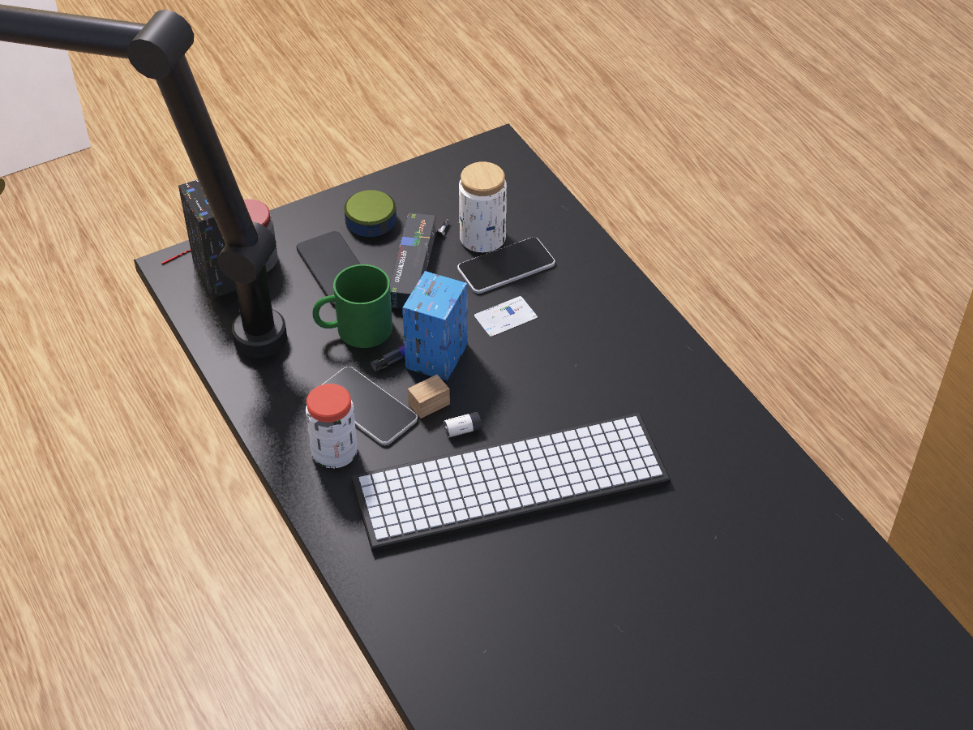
From the camera, how far is the box at <435, 325>?
A) 3.8ft B) 14.2ft C) 7.3ft
=> C)
From this vantage point, how far off is the phone at <505, 265>?
A) 4.5ft B) 8.1ft
=> B)
Please tell me the depth of the battery at <388, 358> as seen from the camera.
A) 7.6ft B) 4.5ft
=> A)
Does the spot at pixel <209, 246> sit beyond the 13ft mark from the camera?
A) Yes B) No
=> B)
